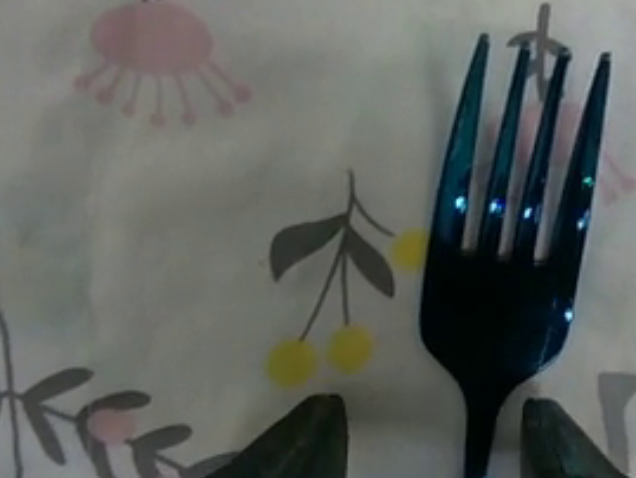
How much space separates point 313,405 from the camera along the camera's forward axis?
139 millimetres

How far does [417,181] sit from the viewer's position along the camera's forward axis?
0.441 ft

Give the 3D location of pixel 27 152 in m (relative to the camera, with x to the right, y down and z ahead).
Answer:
(-0.042, -0.012, 0.144)

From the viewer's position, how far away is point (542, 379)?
139 millimetres

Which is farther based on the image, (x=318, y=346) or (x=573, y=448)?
(x=318, y=346)

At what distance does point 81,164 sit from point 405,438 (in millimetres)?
64

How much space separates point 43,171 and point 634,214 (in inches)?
3.42

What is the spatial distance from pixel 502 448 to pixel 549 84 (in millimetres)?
57

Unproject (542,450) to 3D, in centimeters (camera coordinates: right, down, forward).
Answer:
(2.8, 2.7, 11.2)

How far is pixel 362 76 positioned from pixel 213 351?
49 mm

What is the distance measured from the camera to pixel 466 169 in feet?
0.429

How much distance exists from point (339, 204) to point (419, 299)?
0.019 metres

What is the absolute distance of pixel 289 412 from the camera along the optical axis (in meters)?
0.136

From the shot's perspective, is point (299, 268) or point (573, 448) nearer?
point (573, 448)

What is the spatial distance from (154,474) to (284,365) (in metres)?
0.031

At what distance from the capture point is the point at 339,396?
0.145 metres

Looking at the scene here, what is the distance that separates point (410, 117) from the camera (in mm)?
132

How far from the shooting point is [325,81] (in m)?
0.133

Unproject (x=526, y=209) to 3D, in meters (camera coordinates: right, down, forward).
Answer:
(0.030, -0.004, 0.130)

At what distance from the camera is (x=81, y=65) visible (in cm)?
13.9

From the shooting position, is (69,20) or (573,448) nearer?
(573,448)
